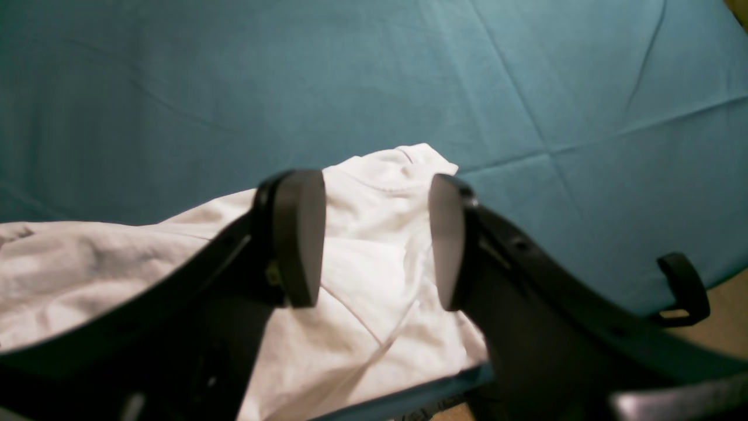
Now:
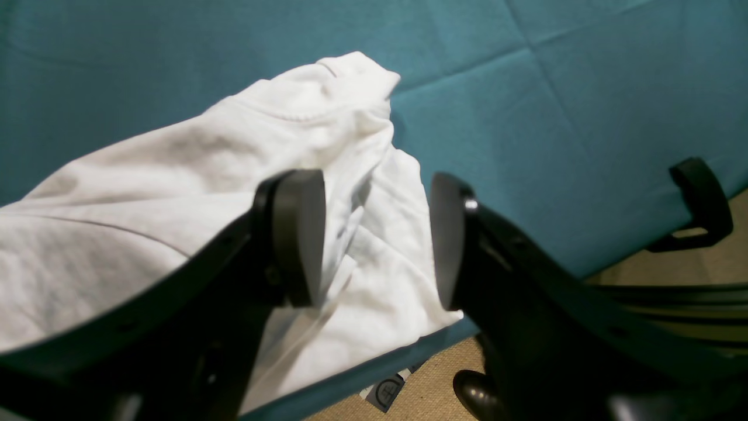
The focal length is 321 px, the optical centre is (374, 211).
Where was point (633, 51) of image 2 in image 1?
[628, 164]
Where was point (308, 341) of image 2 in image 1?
[372, 362]
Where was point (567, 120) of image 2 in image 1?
[577, 211]
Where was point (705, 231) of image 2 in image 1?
[687, 314]
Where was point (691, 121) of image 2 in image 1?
[674, 223]
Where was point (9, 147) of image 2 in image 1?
[159, 181]
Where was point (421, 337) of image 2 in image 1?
[461, 370]
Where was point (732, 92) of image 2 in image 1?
[707, 204]
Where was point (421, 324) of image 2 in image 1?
[462, 359]
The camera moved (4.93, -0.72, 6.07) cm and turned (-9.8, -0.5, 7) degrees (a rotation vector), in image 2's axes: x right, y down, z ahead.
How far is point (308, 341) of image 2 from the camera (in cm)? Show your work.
In image 1: (372, 362)
Lens distortion: small
With the camera's turn undone = (372, 362) rotated by (9.8, 0.5, -7) degrees = (389, 299)
Shift in x = 389 − 308 = 81 px
Pixels from centre = 389 − 374 = 15 px
Depth = (focal length × move right − pixels from centre × move ahead) ÷ shift = (321 × 4.93 − 15 × 6.07) ÷ 81 = (1582.53 − 91.05) ÷ 81 = 1491.48 ÷ 81 = 18.4 cm
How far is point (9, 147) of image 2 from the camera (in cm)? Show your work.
In image 1: (159, 181)
Lens distortion: too large to triangulate
Estimated depth ≈ 19.3 cm
